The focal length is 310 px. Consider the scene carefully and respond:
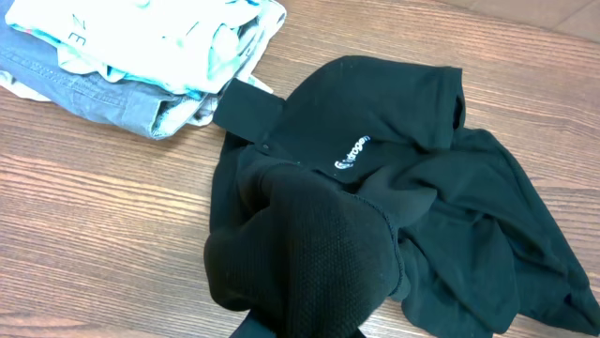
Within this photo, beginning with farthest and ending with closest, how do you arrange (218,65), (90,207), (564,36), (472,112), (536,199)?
(564,36) > (472,112) > (536,199) > (90,207) > (218,65)

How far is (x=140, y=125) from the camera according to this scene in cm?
29.6

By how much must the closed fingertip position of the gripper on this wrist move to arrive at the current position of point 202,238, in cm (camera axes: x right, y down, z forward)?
(-11.7, 4.8, 27.0)

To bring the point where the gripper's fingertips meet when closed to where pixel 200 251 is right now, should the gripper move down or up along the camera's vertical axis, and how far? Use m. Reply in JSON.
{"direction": "down", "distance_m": 0.063}

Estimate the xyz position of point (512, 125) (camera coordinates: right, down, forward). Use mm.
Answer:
(315, -66, 450)

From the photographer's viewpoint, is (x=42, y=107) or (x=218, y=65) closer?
(x=218, y=65)

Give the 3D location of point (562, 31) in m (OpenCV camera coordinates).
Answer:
(0.426, -0.225, 0.493)

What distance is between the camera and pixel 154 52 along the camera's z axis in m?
0.291

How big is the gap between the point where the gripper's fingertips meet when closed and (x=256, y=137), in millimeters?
289

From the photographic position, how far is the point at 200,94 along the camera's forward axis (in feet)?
1.071

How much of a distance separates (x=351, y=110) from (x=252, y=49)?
0.510 feet

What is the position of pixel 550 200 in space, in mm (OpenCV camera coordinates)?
(356, 44, 430)

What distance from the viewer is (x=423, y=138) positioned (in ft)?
1.242

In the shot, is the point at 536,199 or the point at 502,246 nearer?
the point at 502,246

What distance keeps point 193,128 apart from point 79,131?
139 millimetres

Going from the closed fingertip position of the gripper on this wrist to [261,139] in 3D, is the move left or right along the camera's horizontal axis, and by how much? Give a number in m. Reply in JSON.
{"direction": "left", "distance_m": 0.048}

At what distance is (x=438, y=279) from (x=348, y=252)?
314 millimetres

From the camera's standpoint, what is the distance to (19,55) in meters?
0.309

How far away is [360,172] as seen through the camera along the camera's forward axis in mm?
379

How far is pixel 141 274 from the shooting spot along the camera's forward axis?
0.349 meters

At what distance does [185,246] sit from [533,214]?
1.425ft

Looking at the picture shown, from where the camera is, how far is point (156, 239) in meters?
0.359

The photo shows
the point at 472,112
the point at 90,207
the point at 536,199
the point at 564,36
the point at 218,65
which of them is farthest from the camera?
the point at 564,36

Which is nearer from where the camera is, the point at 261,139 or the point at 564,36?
the point at 261,139

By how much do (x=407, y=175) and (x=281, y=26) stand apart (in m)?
0.276

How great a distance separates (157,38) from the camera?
293mm

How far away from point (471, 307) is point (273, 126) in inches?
12.35
